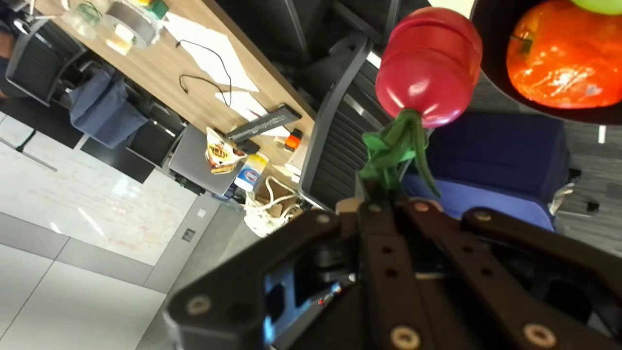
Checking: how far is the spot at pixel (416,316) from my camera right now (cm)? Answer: It's 7.1 cm away.
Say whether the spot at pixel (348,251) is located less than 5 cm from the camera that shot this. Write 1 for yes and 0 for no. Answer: 0
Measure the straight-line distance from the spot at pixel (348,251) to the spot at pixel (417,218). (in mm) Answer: It comes to 24 mm.
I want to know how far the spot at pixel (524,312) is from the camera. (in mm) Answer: 72 mm.
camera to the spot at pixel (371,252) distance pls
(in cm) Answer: Roughly 9.1 cm.
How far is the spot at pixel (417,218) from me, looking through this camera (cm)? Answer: Close to 11.2 cm.
